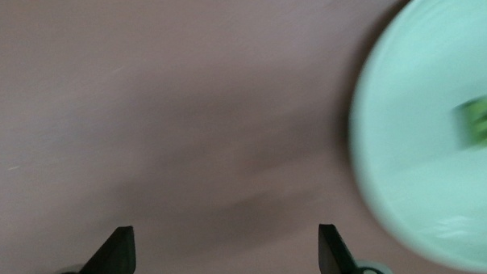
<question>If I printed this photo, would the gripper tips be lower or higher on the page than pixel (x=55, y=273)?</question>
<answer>higher</answer>
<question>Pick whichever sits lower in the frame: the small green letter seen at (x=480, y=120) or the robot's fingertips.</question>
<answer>the robot's fingertips</answer>
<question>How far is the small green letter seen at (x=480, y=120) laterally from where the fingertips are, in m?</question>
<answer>0.160 m right</answer>
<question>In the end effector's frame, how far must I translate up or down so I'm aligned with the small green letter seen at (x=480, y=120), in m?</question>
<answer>0.054 m up</answer>
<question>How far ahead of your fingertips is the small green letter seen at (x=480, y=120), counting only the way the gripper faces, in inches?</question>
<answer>1.5 in</answer>
